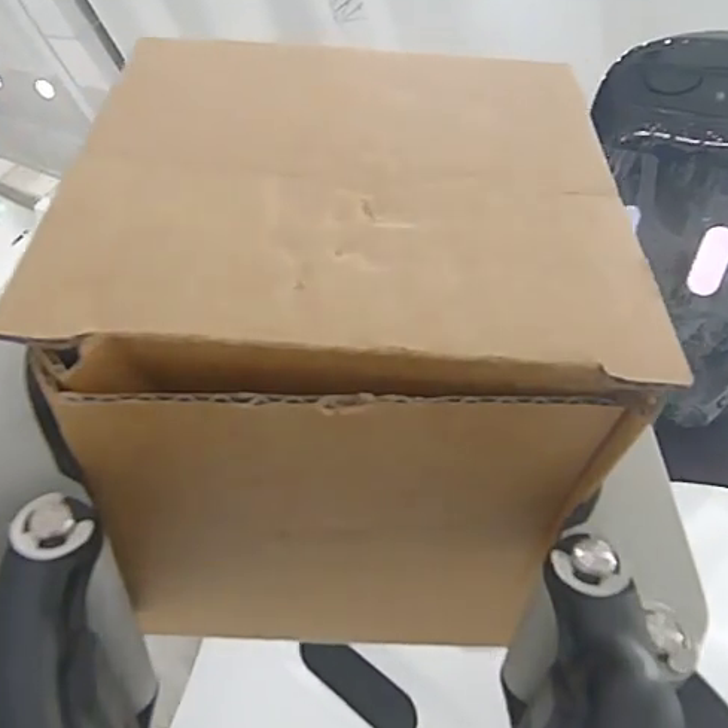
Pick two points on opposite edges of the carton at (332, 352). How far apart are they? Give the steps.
Actual size: about 10.8 cm
Edges: (321, 640), (345, 49)
Size in pixels = sqrt((345 - 321)^2 + (640 - 49)^2) = 591 px
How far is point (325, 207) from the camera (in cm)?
10.2
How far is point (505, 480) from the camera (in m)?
0.100
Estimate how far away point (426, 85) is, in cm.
12.3
